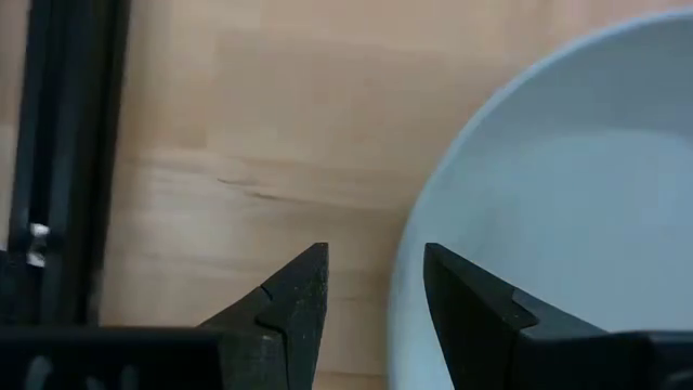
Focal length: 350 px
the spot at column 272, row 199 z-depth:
135 millimetres
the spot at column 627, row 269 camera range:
138 millimetres
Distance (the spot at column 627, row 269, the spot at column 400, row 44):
126 millimetres
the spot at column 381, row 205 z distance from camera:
137 millimetres
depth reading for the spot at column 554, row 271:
136 millimetres
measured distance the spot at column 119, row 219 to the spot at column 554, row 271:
170 millimetres
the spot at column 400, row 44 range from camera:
135 millimetres
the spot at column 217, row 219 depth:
135 millimetres
